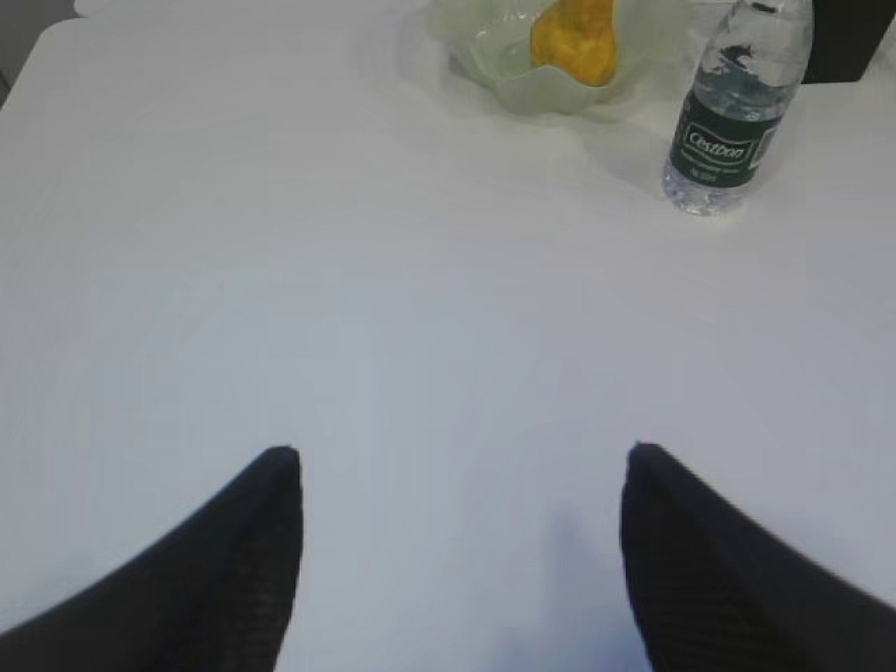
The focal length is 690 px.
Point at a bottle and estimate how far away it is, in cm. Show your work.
Pixel: (732, 111)
Edge pixels: (692, 84), (781, 119)
Apparent size = √((781 − 692)² + (119 − 84)²) = 96 px
Real size ≈ 5.8 cm
Distance = focal length × real size ÷ apparent size = 690 × 5.8 ÷ 96 = 41.7 cm
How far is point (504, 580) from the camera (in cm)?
32.9
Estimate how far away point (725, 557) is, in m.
0.082
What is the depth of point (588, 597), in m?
0.325
